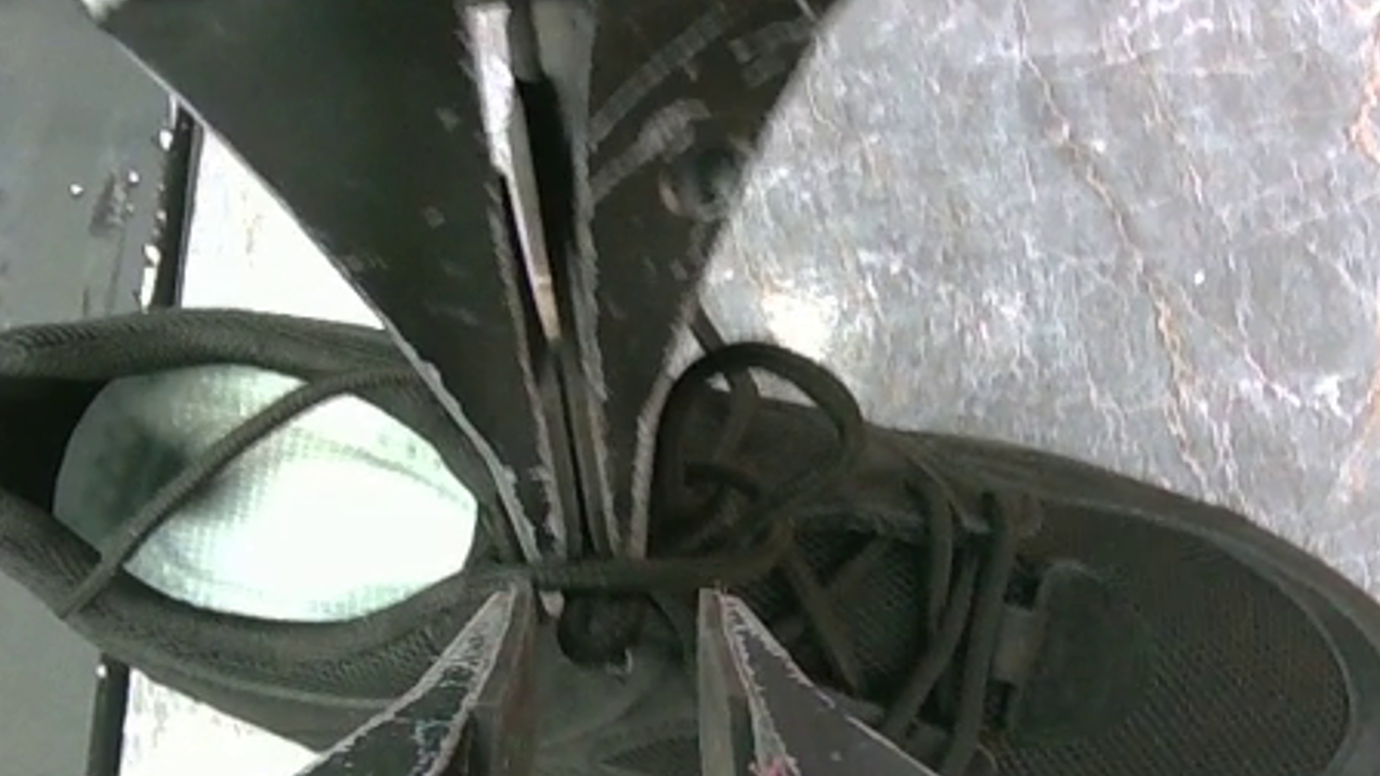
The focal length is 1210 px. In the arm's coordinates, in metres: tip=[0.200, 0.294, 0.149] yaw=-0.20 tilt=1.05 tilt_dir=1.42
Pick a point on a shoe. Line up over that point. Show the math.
Shoe: at (1091, 648)
Spot straight below the gripper: (640, 647)
Error right in the picture ≈ 0.074 m
Error up in the picture ≈ 0.000 m
Picture right, in the arm's axes = (cos(yaw), sin(yaw)) = (cos(-0.20), sin(-0.20)) = (0.980, -0.199)
Picture up, in the arm's axes = (-sin(yaw), cos(yaw)) = (0.199, 0.980)
Move = error right · picture right + error up · picture up = 0.074 · (0.980, -0.199) + 0.000 · (0.199, 0.980) = (0.073, -0.015) m
Goal = tip + move = (0.200, 0.294) + (0.073, -0.015) = (0.273, 0.279) m
Length of the move = √(0.073² + (-0.015)²) = 0.075 m
Lined up already (within 0.02 m)? 0.075 ≥ 0.02, so no
